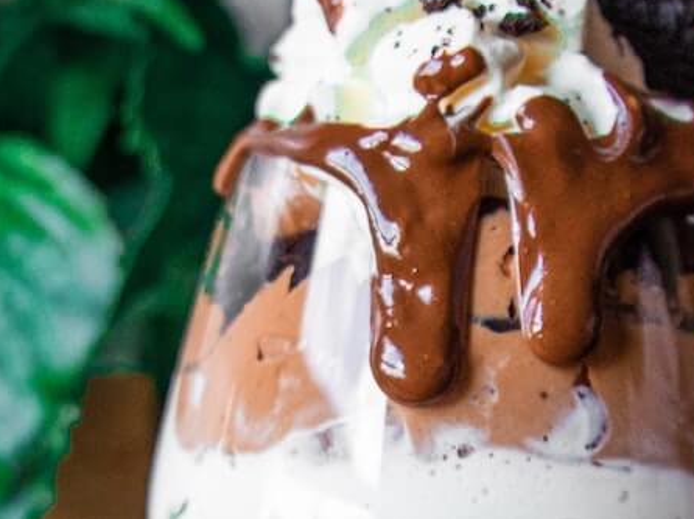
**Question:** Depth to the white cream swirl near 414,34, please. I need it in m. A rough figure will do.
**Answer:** 0.47 meters

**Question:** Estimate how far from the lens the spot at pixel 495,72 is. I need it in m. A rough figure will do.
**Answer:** 0.47 meters

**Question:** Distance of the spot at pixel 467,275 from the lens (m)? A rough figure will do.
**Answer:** 0.47 meters

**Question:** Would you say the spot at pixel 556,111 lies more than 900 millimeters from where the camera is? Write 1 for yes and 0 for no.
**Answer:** 0

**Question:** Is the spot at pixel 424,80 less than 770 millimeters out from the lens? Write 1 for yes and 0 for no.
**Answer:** 1

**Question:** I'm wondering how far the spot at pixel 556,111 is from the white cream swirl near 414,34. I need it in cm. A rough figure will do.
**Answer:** 2 centimeters

